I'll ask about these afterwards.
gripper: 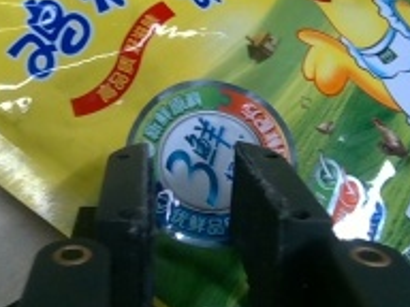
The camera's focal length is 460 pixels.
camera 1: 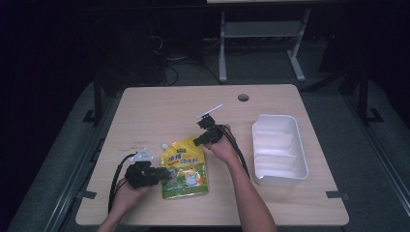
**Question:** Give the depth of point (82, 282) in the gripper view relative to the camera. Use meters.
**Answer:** 0.060 meters

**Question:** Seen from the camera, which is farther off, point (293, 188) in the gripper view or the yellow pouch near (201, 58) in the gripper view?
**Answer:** The yellow pouch near (201, 58) in the gripper view

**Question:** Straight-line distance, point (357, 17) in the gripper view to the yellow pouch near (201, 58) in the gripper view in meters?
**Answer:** 0.067 meters

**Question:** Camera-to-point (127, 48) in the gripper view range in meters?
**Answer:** 0.111 meters

